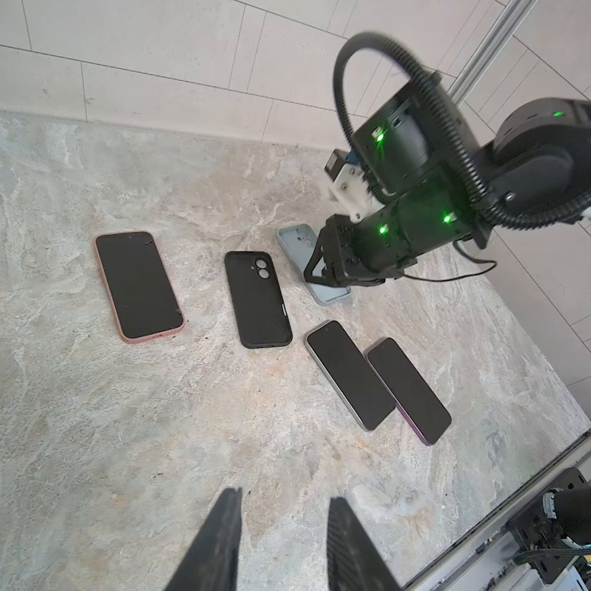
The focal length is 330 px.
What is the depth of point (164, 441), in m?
0.340
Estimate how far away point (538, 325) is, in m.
0.735
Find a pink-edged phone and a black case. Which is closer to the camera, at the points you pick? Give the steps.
Pink-edged phone: at (148, 316), depth ≈ 39.3 cm
Black case: at (264, 325), depth ≈ 45.5 cm
Depths: 39.3 < 45.5
Answer: pink-edged phone
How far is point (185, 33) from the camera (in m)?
0.519
